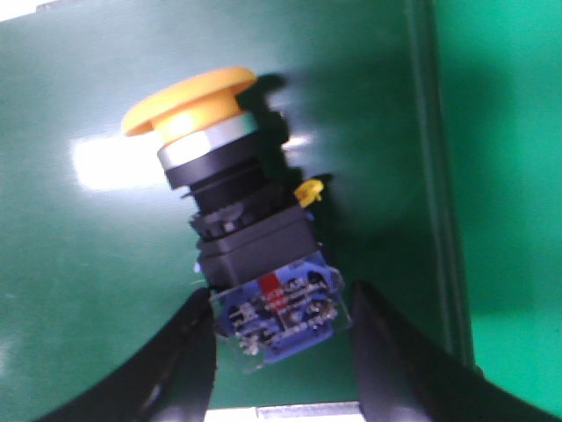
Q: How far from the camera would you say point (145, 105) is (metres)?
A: Approx. 0.109m.
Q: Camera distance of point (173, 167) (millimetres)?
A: Approx. 111mm.
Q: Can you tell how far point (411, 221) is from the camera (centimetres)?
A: Approx. 14.5cm.
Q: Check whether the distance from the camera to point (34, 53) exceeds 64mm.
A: Yes.
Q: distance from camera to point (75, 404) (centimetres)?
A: Approx. 6.6cm.
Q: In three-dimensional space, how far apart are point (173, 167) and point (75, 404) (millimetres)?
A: Approx. 60mm.
